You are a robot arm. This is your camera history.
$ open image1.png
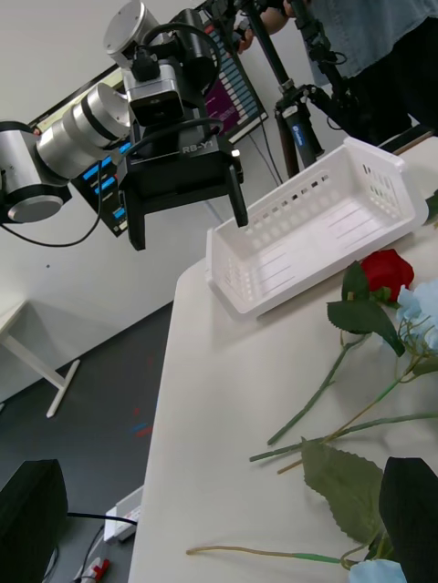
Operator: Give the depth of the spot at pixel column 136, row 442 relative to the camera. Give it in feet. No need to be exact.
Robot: 6
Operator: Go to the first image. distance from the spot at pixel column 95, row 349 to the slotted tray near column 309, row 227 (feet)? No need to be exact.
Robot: 9
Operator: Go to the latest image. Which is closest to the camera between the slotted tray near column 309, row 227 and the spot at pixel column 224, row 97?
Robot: slotted tray near column 309, row 227
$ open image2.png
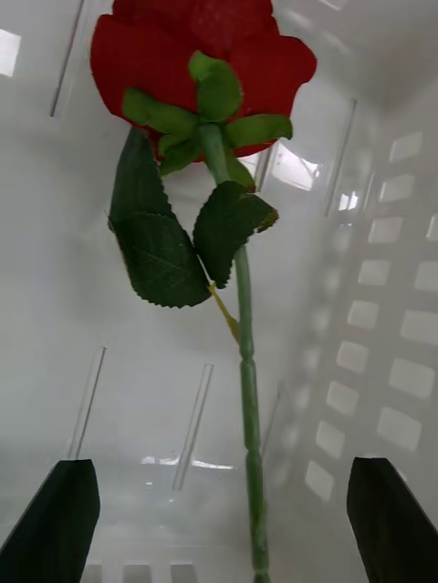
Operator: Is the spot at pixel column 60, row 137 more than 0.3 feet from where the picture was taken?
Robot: yes
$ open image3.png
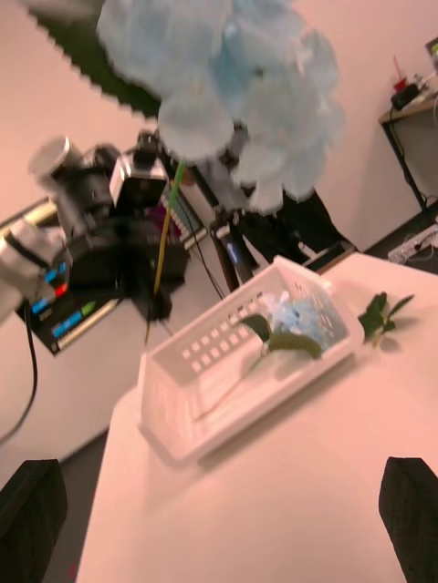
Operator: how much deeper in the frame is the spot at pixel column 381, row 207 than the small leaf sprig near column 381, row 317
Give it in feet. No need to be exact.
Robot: 6
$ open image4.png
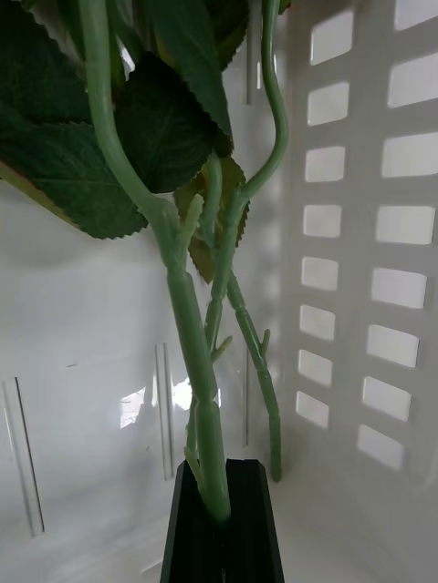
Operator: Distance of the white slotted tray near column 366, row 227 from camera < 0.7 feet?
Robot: yes
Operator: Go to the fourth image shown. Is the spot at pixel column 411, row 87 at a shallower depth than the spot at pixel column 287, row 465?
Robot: yes
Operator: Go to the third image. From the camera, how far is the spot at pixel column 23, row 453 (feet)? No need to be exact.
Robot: 9
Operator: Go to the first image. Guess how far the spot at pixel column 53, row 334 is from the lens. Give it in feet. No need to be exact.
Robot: 10
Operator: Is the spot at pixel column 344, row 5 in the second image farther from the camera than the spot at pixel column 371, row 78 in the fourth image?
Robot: yes
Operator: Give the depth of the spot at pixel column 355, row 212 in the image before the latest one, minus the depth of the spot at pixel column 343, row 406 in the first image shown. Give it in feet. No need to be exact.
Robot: 6
